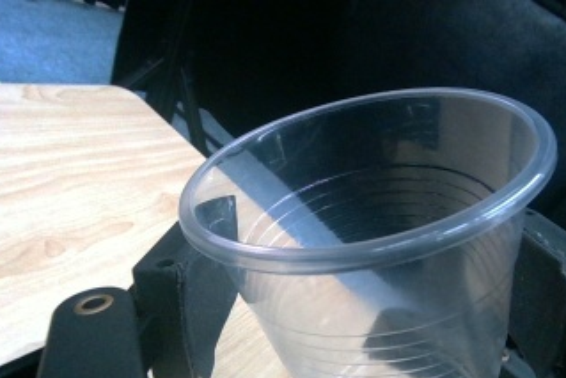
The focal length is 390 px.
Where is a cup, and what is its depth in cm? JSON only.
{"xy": [378, 189], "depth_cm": 13.2}
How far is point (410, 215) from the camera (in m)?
0.129
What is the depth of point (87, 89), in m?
0.400
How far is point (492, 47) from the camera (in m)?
0.870
